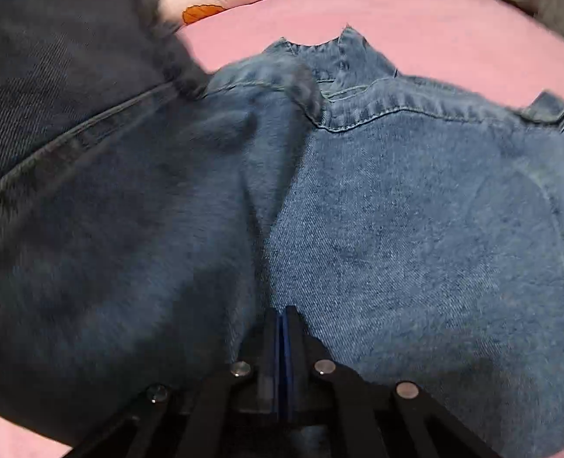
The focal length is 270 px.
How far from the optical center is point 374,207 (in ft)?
0.495

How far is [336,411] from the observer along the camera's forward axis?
0.184 feet

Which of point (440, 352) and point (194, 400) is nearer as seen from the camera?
point (194, 400)

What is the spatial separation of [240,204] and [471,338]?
141 millimetres

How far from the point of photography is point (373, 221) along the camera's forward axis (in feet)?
0.481

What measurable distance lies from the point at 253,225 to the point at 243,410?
10.4 cm

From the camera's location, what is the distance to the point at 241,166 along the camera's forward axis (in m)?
0.160

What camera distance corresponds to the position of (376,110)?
18.6 cm

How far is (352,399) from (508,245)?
0.130m

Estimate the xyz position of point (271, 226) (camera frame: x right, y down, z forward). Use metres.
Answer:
(-0.006, -0.002, 0.158)

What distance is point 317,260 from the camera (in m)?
0.143

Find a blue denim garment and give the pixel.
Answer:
(407, 215)

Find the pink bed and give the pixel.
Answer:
(429, 19)

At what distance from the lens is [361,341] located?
114mm

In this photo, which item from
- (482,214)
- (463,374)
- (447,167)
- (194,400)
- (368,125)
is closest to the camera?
(194,400)

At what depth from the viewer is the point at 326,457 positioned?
87 millimetres

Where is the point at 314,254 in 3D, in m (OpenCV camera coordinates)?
(0.018, 0.014, 0.145)

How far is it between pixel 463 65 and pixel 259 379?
1.216 feet

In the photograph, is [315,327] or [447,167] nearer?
[315,327]
